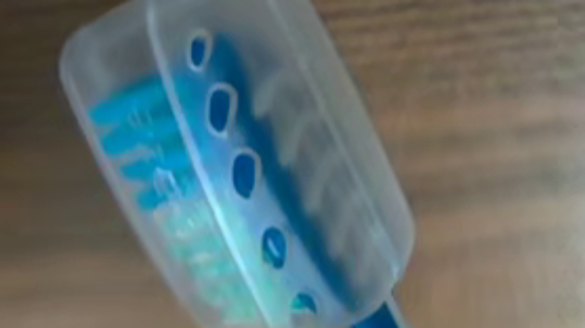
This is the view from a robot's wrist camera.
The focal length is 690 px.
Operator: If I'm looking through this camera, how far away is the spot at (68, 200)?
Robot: 0.122 meters.
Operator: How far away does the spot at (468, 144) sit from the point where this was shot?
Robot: 0.106 meters.
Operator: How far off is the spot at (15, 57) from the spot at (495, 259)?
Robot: 0.082 meters.
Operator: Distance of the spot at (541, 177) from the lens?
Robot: 0.106 meters.
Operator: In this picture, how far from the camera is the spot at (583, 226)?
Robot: 0.108 meters.
